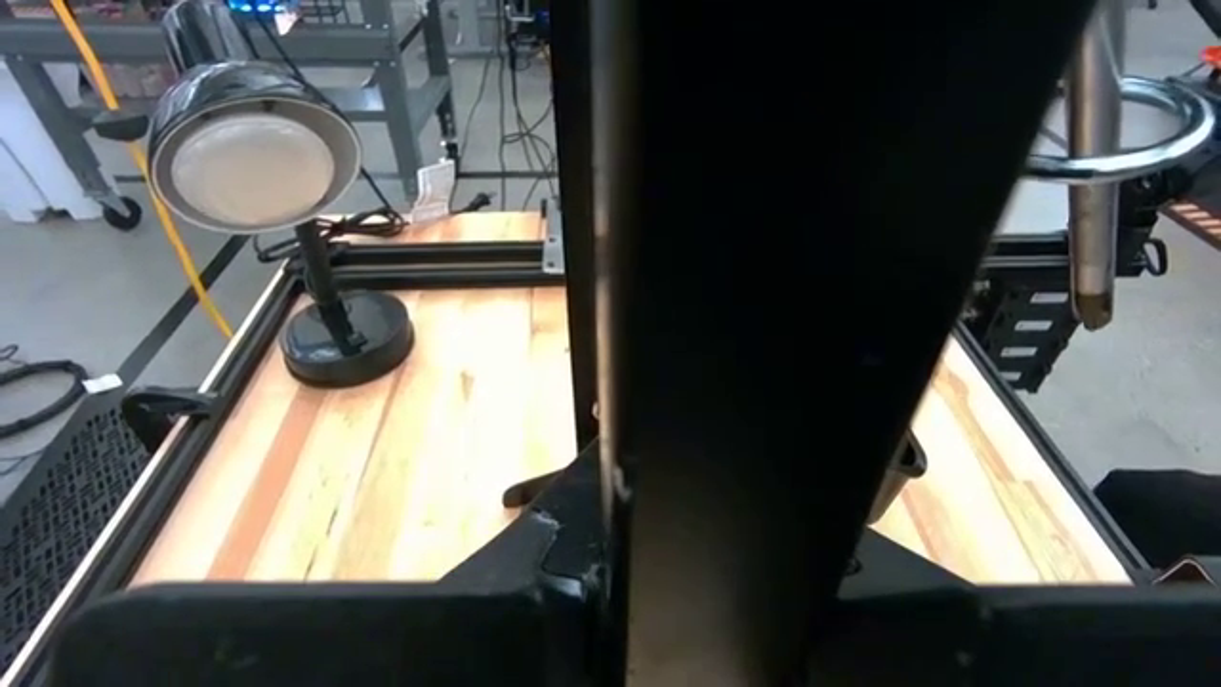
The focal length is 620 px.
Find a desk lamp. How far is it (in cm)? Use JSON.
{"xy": [252, 140], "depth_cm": 40.0}
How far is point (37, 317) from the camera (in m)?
2.108
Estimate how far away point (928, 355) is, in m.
0.045
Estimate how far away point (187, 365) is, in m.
1.988
